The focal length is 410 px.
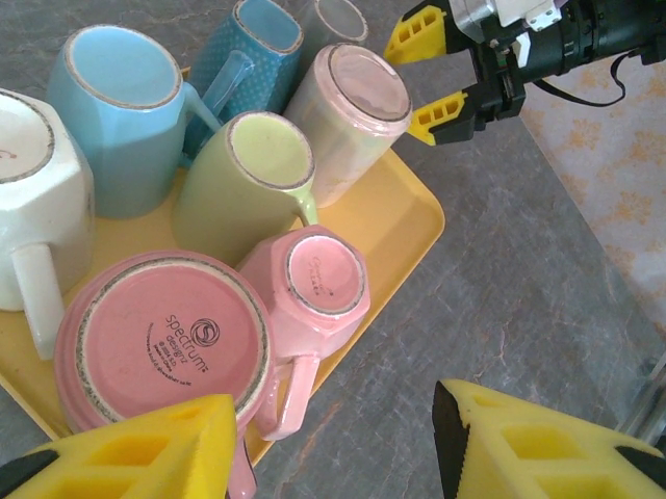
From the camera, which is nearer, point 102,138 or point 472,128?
point 102,138

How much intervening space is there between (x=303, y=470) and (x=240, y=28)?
0.30 metres

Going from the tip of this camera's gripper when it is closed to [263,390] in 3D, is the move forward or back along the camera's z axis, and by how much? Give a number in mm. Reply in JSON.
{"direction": "forward", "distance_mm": 79}

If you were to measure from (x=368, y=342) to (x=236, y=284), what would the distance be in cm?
19.1

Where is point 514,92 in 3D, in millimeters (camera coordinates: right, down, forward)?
(141, -120, 306)

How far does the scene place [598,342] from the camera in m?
0.52

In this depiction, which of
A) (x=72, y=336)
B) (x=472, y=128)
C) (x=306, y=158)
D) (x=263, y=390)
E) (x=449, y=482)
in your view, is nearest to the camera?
(x=449, y=482)

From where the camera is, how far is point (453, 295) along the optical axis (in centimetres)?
42.1

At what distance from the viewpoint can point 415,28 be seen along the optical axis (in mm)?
343

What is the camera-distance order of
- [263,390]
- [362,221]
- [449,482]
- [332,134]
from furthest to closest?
[362,221] > [332,134] > [263,390] > [449,482]

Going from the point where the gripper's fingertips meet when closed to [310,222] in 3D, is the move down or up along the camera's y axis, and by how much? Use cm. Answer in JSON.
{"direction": "up", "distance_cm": 5.2}

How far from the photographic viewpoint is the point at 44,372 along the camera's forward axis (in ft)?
0.76

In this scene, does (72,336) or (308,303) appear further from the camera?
(308,303)

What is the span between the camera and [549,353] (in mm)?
459

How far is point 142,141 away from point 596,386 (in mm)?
536

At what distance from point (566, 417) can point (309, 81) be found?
0.26 meters

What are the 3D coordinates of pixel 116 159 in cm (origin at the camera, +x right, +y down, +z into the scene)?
(-12.0, -5.2, 23.0)

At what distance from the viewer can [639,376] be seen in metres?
0.53

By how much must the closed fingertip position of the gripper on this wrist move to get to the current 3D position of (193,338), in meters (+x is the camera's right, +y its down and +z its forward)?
(-0.057, 0.002, 0.076)

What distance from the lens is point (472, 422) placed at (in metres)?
0.07

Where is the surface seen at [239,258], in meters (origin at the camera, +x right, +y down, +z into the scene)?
(-0.061, 0.005, 0.283)

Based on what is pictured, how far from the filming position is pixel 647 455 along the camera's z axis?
6.1 cm

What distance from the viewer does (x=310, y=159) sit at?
10.12 inches

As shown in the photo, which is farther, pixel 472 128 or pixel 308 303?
pixel 472 128

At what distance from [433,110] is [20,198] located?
0.29m

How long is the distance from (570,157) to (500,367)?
473 mm

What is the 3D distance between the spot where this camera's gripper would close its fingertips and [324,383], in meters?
0.23
